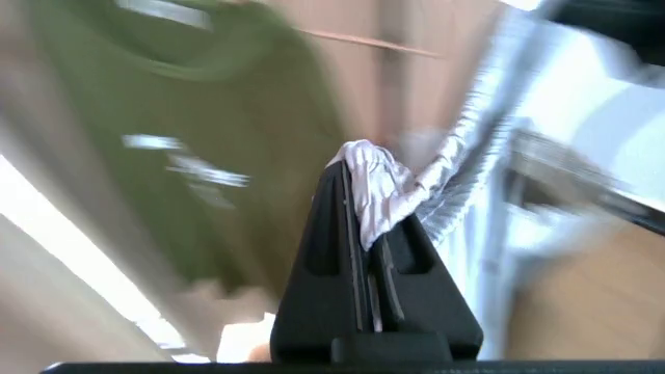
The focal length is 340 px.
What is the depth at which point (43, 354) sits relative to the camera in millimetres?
608

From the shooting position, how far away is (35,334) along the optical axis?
0.59 meters

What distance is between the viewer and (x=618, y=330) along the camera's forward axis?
36.22 inches

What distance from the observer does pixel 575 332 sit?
923 millimetres

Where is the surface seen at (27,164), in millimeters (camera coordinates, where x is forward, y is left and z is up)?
(422, 377, 28)

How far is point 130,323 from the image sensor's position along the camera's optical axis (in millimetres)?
672

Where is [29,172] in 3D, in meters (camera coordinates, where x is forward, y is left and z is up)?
(0.427, 0.379, 0.017)

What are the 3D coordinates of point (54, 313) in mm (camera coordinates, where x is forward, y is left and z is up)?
(607, 494, -229)

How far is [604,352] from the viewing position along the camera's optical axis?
89.0cm

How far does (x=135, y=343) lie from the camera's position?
2.353 feet

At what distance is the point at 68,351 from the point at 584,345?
4.014 ft

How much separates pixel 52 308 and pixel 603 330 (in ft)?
4.27

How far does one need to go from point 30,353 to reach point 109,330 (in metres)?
0.12

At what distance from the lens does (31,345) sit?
0.59 m

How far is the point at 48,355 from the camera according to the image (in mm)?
615

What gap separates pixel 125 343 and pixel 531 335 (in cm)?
102.0
